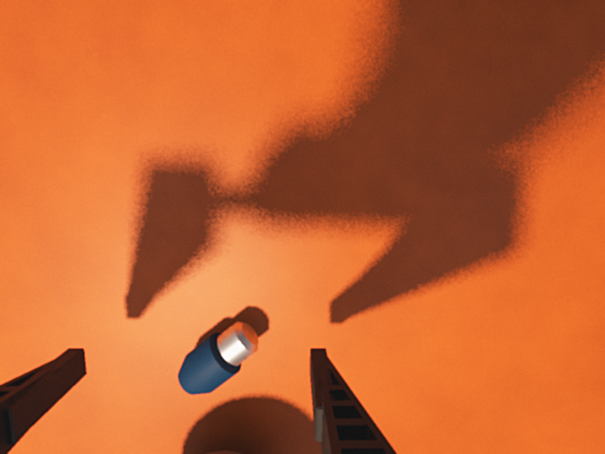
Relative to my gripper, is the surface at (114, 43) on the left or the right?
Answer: For alignment with the surface at (114, 43), the direction of travel is left.
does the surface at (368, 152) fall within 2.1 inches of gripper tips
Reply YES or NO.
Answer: NO
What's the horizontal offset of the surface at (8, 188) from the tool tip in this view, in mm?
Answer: The lateral offset of the surface at (8, 188) from the gripper fingertips is 85 millimetres left.
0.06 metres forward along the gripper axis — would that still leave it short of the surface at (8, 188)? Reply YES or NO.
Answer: NO
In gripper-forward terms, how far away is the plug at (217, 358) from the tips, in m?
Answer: Along the gripper's pointing direction, the plug at (217, 358) lies ahead of the fingertips by 0.008 metres.
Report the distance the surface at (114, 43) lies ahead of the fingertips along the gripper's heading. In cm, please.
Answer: The approach-axis offset between the TCP and the surface at (114, 43) is 2.3 centimetres.
